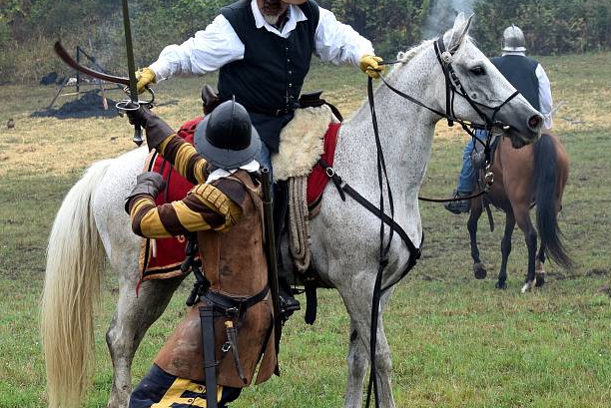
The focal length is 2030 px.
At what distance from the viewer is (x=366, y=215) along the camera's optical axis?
1054 cm

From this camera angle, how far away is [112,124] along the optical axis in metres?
43.1

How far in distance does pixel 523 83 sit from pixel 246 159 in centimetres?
1201

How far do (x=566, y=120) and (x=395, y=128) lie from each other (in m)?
29.3

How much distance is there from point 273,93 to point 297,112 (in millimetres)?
191

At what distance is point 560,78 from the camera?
45294 millimetres

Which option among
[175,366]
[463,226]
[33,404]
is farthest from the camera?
[463,226]

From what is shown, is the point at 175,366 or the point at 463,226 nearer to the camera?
the point at 175,366

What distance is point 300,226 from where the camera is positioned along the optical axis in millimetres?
10540

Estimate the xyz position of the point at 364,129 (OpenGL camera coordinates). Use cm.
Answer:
(32, 40, -1097)

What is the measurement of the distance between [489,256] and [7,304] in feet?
19.9

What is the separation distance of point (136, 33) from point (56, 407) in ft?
135

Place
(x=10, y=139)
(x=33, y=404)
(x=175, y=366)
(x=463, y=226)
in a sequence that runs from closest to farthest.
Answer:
(x=175, y=366) → (x=33, y=404) → (x=463, y=226) → (x=10, y=139)

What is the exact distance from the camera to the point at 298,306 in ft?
33.6

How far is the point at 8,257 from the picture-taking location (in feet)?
80.4

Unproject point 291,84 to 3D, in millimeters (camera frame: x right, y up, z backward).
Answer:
(-78, 645, -10950)

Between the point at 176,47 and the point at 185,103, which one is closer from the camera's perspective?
the point at 176,47

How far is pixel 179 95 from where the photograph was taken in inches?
1780

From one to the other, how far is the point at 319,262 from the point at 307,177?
492mm

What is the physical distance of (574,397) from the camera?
39.6 ft

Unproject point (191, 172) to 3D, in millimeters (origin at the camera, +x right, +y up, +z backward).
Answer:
(-501, 140, -8909)

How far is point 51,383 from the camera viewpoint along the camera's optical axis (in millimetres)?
11601

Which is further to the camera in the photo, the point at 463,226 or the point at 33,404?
the point at 463,226
